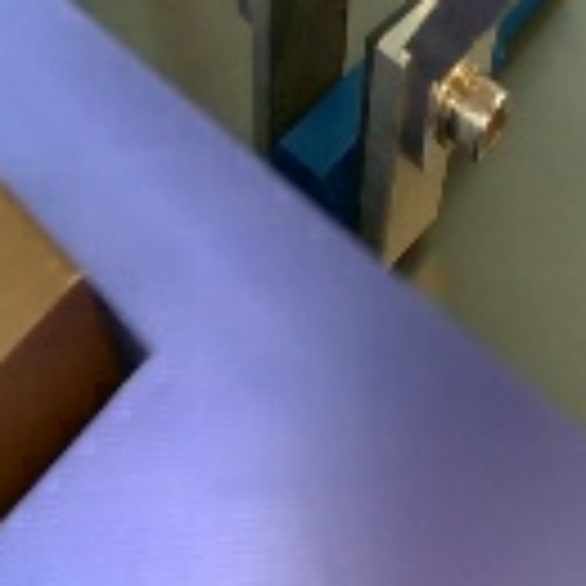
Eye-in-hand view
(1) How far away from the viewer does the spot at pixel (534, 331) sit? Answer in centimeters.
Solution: Estimated at 13.9 cm.
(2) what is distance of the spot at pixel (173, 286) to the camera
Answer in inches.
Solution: Approximately 3.2 in.
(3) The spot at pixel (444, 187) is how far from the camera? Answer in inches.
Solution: About 6.3 in.
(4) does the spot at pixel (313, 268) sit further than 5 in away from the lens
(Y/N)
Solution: N
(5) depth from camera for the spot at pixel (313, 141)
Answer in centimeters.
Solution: Approximately 14.5 cm.
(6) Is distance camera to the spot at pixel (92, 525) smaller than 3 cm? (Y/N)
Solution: N
